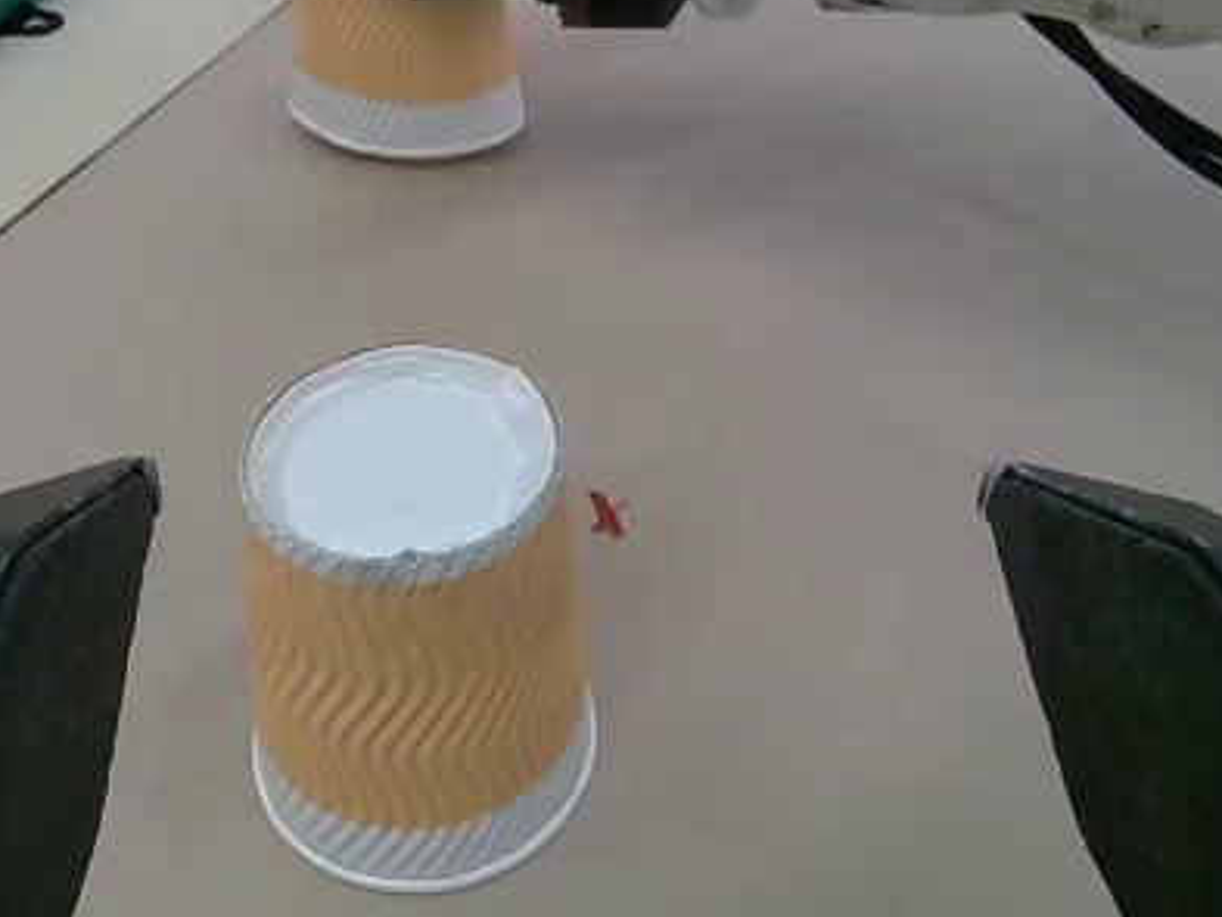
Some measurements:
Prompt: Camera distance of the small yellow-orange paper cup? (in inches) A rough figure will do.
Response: Around 7 in.

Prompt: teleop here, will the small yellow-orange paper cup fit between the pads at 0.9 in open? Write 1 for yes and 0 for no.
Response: 0

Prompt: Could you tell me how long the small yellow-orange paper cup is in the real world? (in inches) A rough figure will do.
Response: I'd put the small yellow-orange paper cup at 4 in.

